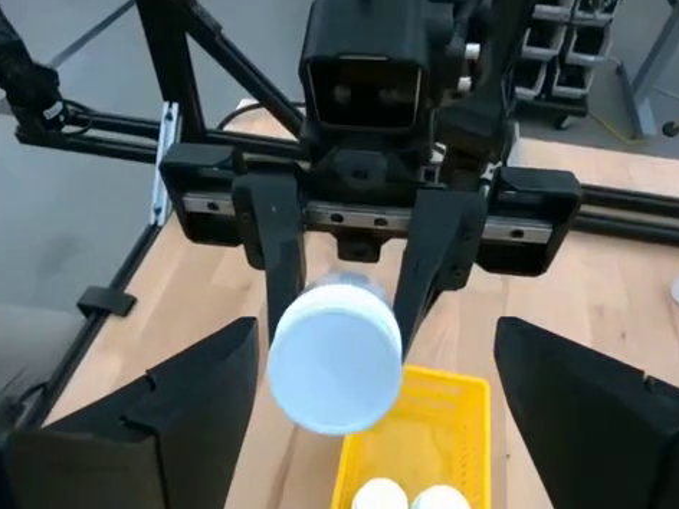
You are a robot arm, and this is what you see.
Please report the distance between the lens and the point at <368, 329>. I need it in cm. 12.0 cm.
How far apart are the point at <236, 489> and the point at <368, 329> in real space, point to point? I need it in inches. 13.4 in.
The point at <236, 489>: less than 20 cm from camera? No.
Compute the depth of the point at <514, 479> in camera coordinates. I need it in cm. 40.5 cm.
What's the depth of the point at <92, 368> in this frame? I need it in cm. 45.6 cm.
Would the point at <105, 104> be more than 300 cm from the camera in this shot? No.
